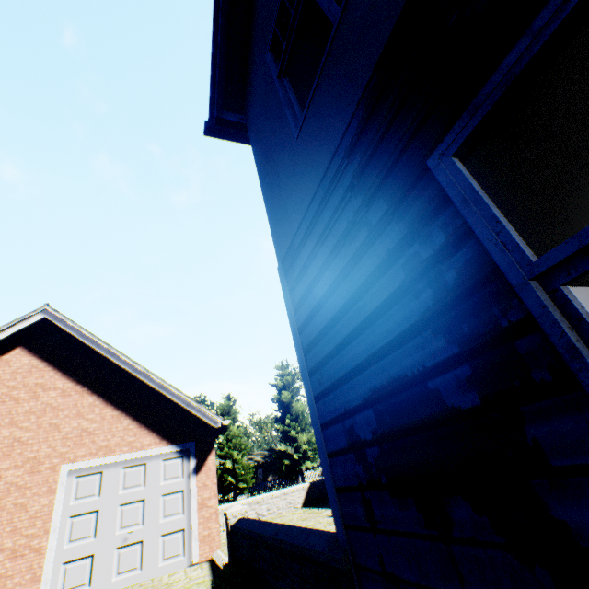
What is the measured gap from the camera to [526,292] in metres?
1.10

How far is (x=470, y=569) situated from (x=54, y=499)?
10.4 m

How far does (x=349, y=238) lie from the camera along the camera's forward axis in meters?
2.21

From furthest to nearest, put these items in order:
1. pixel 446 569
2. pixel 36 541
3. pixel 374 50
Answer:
pixel 36 541, pixel 374 50, pixel 446 569

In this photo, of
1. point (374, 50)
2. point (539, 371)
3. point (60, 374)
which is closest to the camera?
point (539, 371)

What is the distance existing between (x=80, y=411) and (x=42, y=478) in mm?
1730

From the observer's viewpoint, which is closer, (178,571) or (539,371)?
(539,371)

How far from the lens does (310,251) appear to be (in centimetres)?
280

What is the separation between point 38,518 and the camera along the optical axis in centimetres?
743

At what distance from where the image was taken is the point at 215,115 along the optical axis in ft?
16.6

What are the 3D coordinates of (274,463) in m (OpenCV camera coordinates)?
(-3.64, 31.09, 54.22)

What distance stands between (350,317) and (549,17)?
1.69 metres

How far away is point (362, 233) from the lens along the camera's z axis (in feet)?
6.75

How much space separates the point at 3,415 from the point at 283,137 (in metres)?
10.8

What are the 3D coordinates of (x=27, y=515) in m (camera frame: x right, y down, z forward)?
(-6.72, 5.56, 7.40)

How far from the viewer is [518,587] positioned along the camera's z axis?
1125mm

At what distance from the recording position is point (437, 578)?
1.46 m

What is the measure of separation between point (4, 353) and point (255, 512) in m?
10.8

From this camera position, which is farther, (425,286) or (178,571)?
(178,571)

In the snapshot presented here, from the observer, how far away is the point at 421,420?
1.57 meters

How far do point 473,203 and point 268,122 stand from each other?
3.57 meters

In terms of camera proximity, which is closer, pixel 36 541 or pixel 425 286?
pixel 425 286

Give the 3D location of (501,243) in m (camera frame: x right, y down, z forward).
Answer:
(0.84, -0.21, 1.19)
